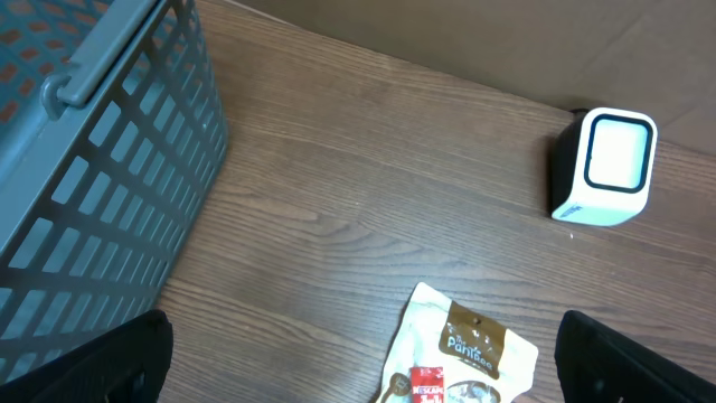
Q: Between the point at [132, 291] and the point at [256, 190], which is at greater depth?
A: The more distant is the point at [256, 190].
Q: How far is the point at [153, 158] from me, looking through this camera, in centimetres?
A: Roughly 26.6 centimeters.
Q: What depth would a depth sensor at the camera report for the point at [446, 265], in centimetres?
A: Depth: 43.1 centimeters.
